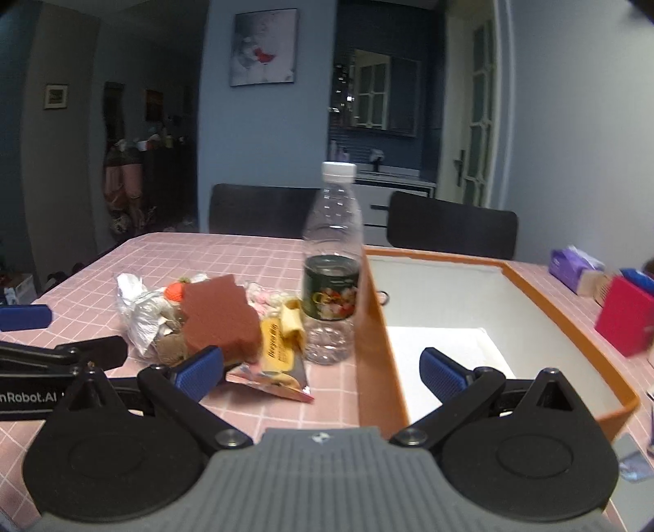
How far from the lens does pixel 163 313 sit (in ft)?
1.03

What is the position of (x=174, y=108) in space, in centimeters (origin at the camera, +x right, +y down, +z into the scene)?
(-195.2, -218.1, 319.6)

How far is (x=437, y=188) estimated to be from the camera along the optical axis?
200.1 cm

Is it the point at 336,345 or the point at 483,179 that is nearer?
the point at 336,345

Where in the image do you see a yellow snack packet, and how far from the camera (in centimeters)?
(278,351), 31.8 centimeters

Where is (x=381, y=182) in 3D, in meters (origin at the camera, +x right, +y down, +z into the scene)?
(0.400, -0.661, 2.055)

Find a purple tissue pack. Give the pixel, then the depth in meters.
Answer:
(572, 266), 0.591 meters

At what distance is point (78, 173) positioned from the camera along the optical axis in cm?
191.1

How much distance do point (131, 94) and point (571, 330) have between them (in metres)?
3.64

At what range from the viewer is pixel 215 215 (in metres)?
0.83

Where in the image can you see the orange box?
(374, 327)

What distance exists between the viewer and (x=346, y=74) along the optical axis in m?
2.07

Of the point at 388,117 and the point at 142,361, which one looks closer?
the point at 142,361

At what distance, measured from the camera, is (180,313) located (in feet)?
0.97

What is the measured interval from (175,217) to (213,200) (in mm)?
2874

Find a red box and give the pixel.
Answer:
(623, 321)

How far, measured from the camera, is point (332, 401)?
295 millimetres

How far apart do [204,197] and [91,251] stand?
1344 mm

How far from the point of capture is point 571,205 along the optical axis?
0.70 m

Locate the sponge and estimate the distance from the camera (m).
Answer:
[218, 315], 0.289 m

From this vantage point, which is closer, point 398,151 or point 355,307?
point 355,307

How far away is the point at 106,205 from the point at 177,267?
8.666 ft
